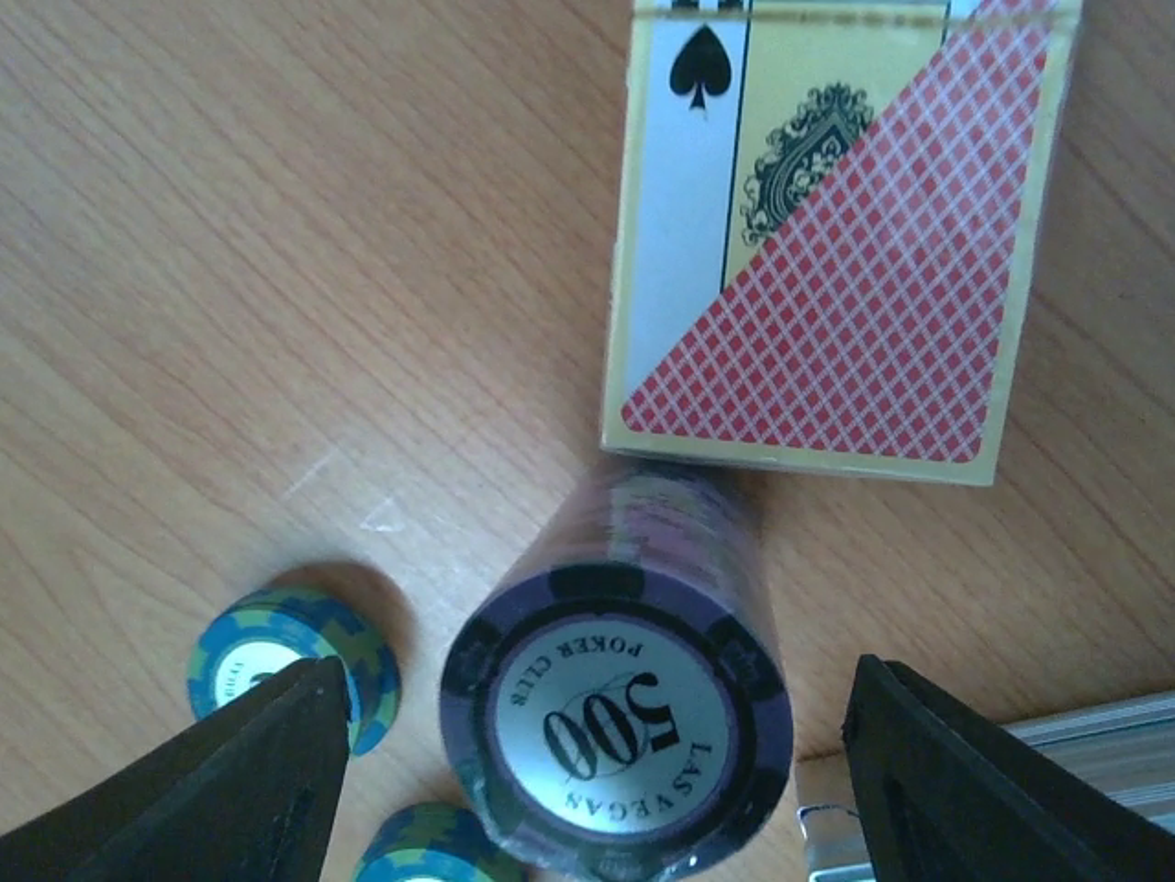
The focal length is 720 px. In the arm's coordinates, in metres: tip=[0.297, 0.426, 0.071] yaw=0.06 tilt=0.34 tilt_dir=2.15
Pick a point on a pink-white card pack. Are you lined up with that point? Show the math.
Pink-white card pack: at (836, 239)
Going straight down, the gripper lands at: (596, 695)
Offset right in the picture ≈ 0.032 m
Offset up in the picture ≈ 0.062 m
Picture right, in the arm's axes = (cos(yaw), sin(yaw)) = (cos(0.06), sin(0.06)) = (0.998, 0.060)
Picture up, in the arm's axes = (-sin(yaw), cos(yaw)) = (-0.060, 0.998)
Move = offset right · picture right + offset up · picture up = 0.032 · (0.998, 0.060) + 0.062 · (-0.060, 0.998) = (0.028, 0.064) m
Target = tip + move = (0.297, 0.426) + (0.028, 0.064) = (0.325, 0.490) m
Length of the move = √(0.028² + 0.064²) = 0.070 m
Lined up (within 0.02 m)? 0.070 ≥ 0.02, so no
